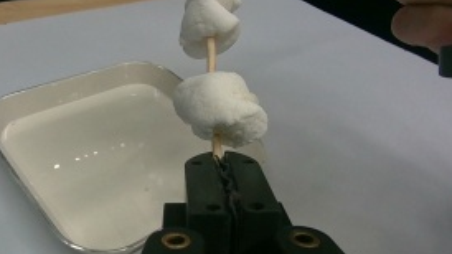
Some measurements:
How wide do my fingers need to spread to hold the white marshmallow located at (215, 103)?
0.9 inches

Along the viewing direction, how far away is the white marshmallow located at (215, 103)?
4.7 inches

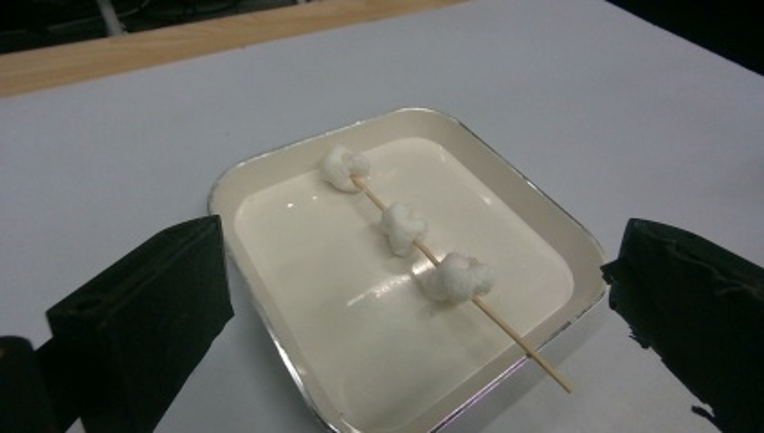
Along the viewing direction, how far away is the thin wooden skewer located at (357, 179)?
8.4 inches

